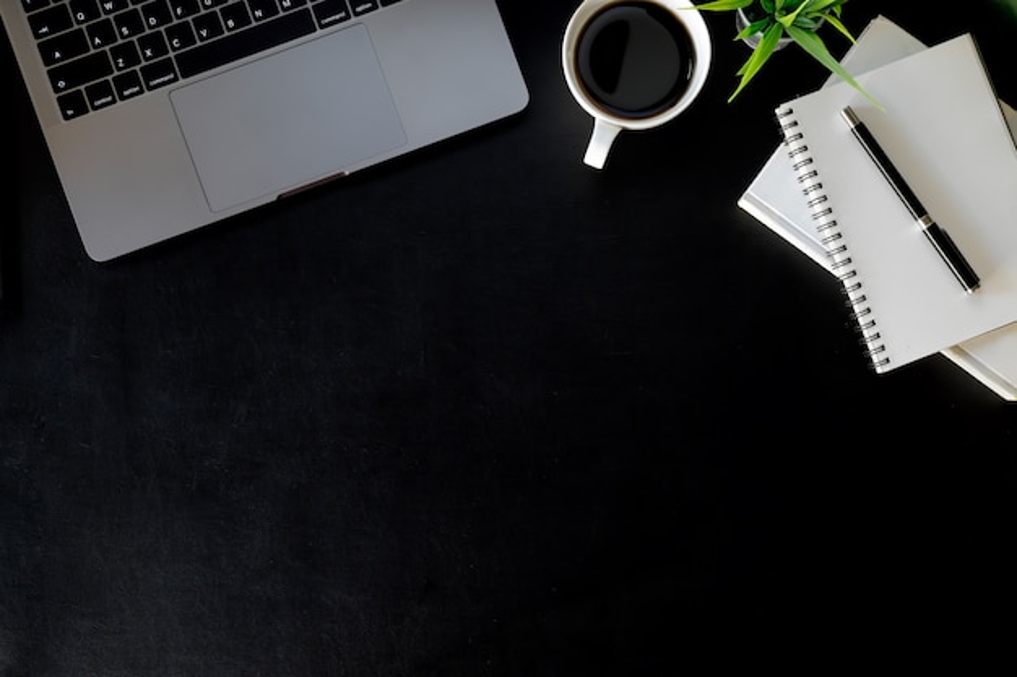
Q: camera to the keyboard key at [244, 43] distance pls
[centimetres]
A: 101 centimetres
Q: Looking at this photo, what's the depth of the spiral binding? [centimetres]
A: 97 centimetres
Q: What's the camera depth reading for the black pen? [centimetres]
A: 96 centimetres
